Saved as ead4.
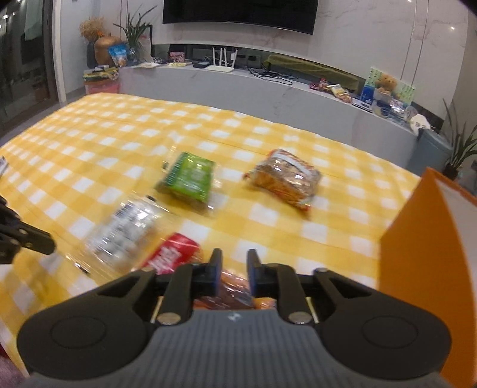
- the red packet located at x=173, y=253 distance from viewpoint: 18.0 centimeters
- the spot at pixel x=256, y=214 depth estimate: 25.6 centimeters
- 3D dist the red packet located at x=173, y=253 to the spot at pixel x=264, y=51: 169.1 centimeters
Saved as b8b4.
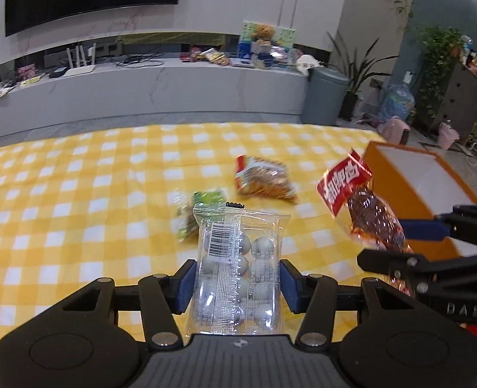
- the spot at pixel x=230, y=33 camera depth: 145.6 centimeters
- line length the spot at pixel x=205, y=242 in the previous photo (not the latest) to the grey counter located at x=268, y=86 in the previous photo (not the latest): 136.5 centimeters
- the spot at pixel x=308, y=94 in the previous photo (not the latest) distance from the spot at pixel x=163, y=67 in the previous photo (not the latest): 113.8 centimeters
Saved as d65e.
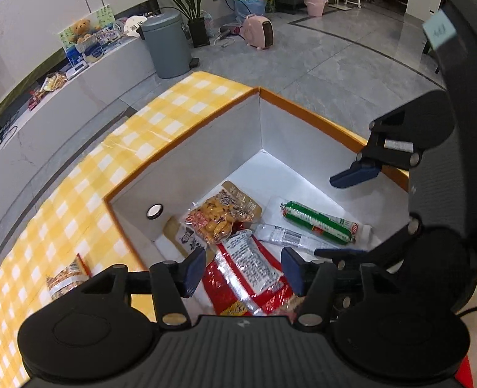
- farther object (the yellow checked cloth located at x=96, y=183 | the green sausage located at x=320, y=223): the yellow checked cloth
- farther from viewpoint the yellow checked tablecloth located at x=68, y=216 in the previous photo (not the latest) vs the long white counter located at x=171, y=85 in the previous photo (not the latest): the long white counter
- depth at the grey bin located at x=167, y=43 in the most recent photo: 106.6 centimeters
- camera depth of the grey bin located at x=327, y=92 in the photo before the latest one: 141.8 centimeters
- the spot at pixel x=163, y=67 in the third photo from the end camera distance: 147.7 centimeters
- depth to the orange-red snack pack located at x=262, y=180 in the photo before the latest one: 36.5 centimeters
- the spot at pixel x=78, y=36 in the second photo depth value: 115.6 centimeters
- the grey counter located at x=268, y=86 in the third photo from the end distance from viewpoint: 130.6 centimeters
